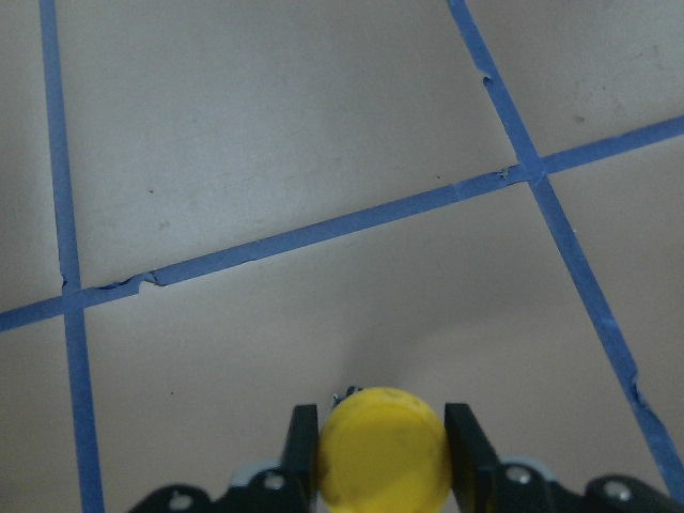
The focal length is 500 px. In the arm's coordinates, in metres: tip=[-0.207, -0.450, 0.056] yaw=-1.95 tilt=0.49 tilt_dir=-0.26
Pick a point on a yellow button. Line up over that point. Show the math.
Yellow button: pixel (383, 461)
Where the gripper would land: (381, 437)
Error right in the picture ≈ 0.001 m
Error up in the picture ≈ -0.007 m
Picture right, in the arm's axes = (cos(yaw), sin(yaw)) = (cos(-1.95), sin(-1.95)) = (-0.370, -0.929)
Picture up, in the arm's axes = (-sin(yaw), cos(yaw)) = (0.929, -0.370)
Move = error right × picture right + error up × picture up = 0.001 × (-0.370, -0.929) + (-0.007) × (0.929, -0.370) = (-0.007, 0.002) m
New position = tip + move = (-0.207, -0.450) + (-0.007, 0.002) = (-0.214, -0.448) m
Length of the move = √((-0.007)² + 0.002²) = 0.007 m
Lined up to begin with (within 0.02 m)? 0.007 < 0.02, so yes
